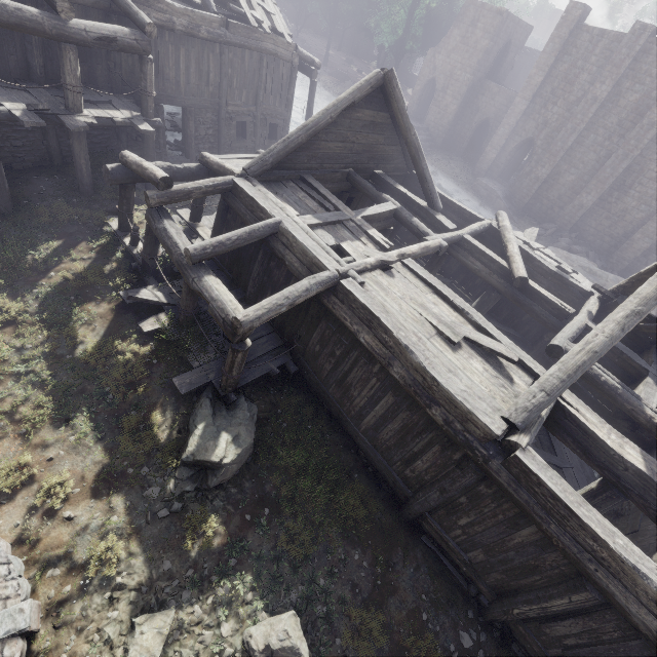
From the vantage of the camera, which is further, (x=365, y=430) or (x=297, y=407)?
(x=297, y=407)

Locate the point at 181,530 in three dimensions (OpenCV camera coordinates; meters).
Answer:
(-2.87, 3.93, 6.41)

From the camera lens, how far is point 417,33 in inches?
1379

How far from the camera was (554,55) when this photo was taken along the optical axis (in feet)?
83.3

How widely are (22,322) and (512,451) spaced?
36.9ft

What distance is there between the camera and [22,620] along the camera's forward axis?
15.2 ft

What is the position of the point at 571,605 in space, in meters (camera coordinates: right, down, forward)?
(4.10, 4.67, 5.54)

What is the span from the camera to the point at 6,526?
5672 mm

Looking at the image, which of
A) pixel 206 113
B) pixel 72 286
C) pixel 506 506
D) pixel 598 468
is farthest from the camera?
pixel 206 113

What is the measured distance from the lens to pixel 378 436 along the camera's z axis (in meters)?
7.94

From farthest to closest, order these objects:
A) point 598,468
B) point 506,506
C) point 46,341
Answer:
point 46,341
point 598,468
point 506,506

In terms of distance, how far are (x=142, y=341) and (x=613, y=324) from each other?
35.0 feet

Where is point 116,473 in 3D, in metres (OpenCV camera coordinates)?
(-4.32, 2.96, 6.70)

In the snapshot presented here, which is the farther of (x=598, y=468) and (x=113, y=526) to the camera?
(x=598, y=468)

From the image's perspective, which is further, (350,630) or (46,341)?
(46,341)

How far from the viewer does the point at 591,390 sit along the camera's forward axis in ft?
41.3

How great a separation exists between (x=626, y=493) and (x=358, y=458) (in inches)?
221

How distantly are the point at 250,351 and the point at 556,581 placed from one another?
793cm

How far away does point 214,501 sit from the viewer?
272 inches

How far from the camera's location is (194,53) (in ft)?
45.0

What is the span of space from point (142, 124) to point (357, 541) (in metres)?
14.1

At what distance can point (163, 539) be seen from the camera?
6.23m

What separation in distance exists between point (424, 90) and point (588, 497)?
129 feet
